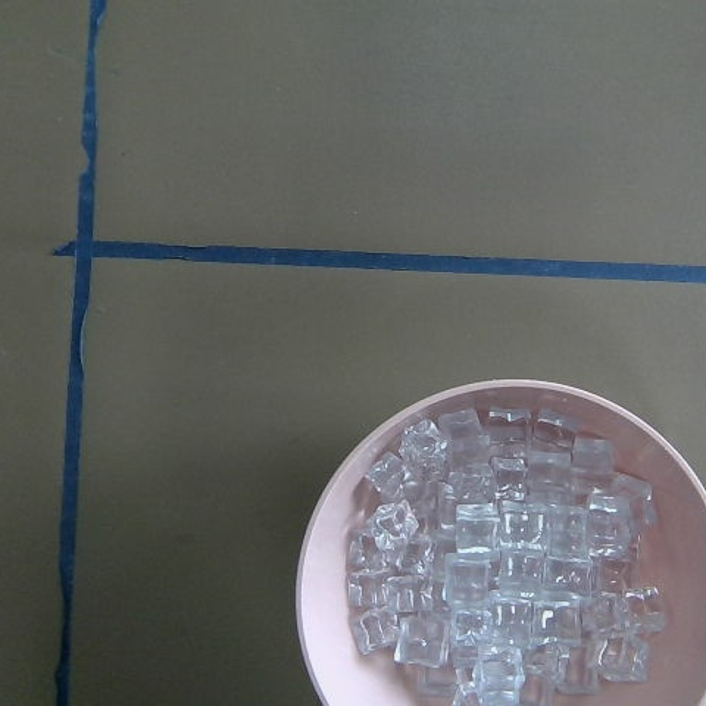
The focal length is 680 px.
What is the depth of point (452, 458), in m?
0.357
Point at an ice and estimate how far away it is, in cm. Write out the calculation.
Position in the image: (375, 625)
Edge pixels: (355, 637), (396, 622)
Apparent size = sqrt((396 - 355)**2 + (637 - 622)**2) = 44 px
True size ~ 2.3 cm
Distance from the camera = focal length * true size / apparent size = 680 * 2.3 / 44 = 35.5 cm
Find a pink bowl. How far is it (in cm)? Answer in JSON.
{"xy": [683, 559], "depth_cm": 34.3}
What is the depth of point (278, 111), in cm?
41.1
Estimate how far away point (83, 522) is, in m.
0.413
